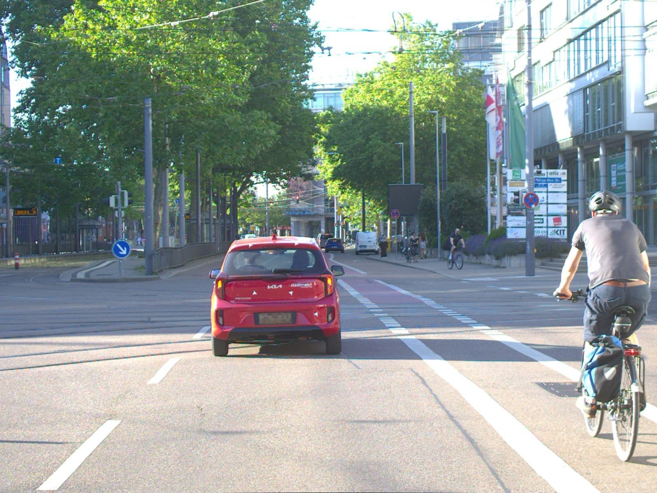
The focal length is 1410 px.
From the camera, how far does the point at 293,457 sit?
9.12 meters

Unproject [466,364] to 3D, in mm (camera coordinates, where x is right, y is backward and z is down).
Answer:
(1504, -15385, 1281)

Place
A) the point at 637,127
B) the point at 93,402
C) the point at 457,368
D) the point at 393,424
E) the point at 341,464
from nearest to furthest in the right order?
the point at 341,464 → the point at 393,424 → the point at 93,402 → the point at 457,368 → the point at 637,127

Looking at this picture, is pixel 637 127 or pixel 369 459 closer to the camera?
pixel 369 459

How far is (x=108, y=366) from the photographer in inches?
614

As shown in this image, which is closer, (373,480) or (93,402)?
(373,480)

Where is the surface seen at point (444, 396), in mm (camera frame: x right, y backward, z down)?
(1019, -12305, 1300)

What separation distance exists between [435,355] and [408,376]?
261 cm

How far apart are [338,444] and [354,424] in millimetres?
981

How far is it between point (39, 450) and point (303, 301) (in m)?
7.37

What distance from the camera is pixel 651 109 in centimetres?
7169

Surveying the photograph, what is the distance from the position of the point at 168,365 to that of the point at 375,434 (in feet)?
19.5

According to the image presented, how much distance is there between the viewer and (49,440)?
32.5 ft

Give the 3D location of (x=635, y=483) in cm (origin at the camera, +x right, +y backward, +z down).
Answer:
(180, -828, 138)

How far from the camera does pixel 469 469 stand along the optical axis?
28.5 ft

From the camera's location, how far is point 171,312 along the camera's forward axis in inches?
1032

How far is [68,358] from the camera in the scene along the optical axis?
1712cm

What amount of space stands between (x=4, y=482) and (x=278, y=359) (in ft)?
25.8

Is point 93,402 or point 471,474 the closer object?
point 471,474

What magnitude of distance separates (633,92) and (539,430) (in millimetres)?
63585

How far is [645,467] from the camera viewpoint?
889cm

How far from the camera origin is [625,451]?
9369 mm

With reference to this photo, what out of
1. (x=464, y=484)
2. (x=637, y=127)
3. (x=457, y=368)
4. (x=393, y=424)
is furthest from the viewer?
(x=637, y=127)
